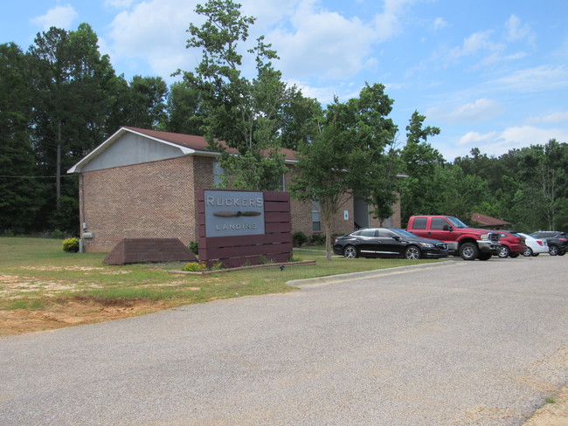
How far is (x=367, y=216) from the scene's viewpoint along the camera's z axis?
39062 millimetres

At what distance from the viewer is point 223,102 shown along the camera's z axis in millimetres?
25969

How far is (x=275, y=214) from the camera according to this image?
1838cm

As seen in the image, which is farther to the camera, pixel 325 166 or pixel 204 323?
pixel 325 166

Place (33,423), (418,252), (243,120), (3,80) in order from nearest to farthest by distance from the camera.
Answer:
(33,423) → (418,252) → (243,120) → (3,80)

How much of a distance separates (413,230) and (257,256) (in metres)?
9.04

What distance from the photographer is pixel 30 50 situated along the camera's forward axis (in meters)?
56.3

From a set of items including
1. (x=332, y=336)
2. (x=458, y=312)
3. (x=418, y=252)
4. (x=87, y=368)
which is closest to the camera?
(x=87, y=368)

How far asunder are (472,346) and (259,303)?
4.59m

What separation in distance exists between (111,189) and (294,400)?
94.5 ft

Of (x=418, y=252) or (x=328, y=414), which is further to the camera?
(x=418, y=252)

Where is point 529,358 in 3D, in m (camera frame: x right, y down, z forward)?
(2.77, 1.64, 5.77)

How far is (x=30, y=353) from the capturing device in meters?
6.28

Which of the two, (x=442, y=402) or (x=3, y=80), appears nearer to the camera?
(x=442, y=402)

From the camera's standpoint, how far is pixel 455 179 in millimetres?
76750

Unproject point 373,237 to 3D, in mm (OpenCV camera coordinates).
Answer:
(3869, 1038, 22094)

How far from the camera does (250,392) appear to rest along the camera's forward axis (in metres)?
4.67

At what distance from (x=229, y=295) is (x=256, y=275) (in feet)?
12.1

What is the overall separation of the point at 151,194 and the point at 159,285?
655 inches

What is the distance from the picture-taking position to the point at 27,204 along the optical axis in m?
53.7

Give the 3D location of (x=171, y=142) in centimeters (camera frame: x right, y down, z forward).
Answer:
(-590, -370, 2688)

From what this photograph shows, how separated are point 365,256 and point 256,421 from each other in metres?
18.7

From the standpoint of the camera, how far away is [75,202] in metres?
55.0
